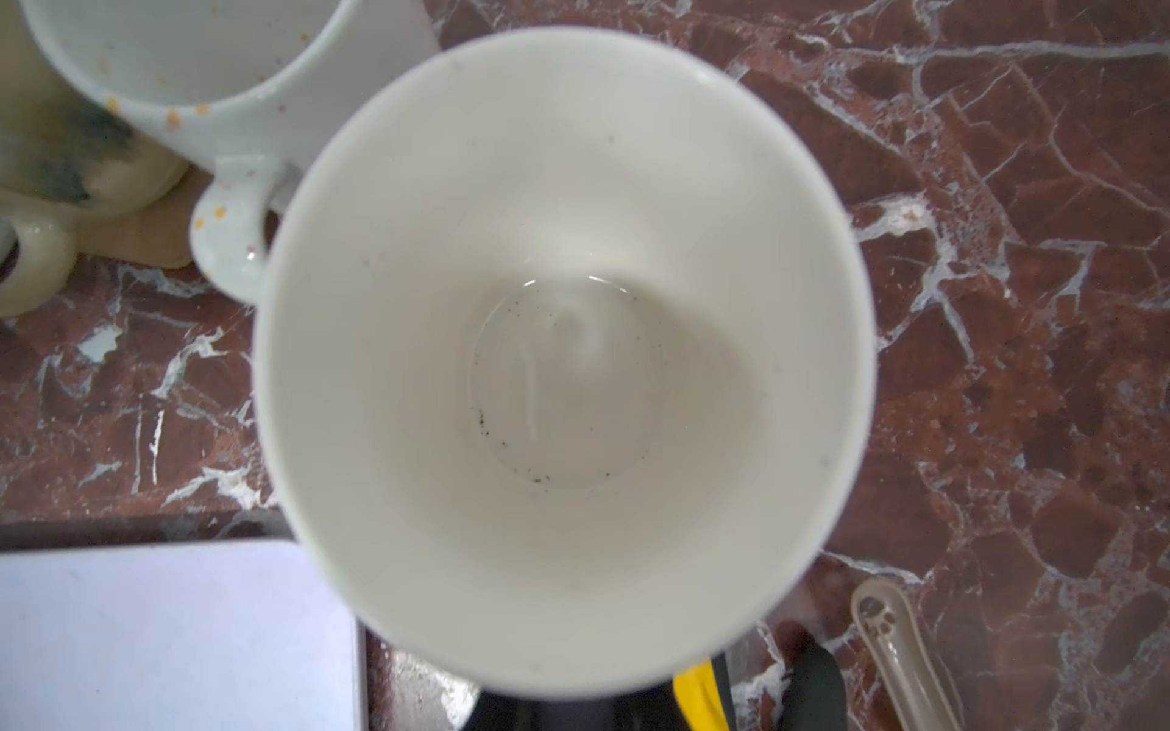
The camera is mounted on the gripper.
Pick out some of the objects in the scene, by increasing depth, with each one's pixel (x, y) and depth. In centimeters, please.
white mug: [250, 92], 9.6 cm
beige plastic spoon: [885, 617], 15.9 cm
white tray: [236, 635], 18.4 cm

